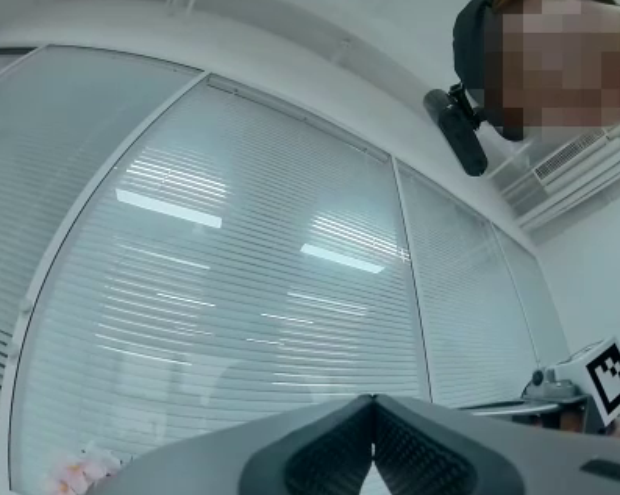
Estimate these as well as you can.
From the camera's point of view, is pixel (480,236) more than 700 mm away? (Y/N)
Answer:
Y
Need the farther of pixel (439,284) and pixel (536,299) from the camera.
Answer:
pixel (536,299)
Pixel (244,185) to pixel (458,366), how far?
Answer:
1020 mm
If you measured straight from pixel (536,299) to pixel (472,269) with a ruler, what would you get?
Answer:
1081 mm
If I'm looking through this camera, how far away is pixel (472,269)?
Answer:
1094 mm
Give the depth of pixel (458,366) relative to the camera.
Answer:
713 mm
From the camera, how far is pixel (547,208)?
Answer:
1769 mm
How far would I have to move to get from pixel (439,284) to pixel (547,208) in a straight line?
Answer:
2261 mm
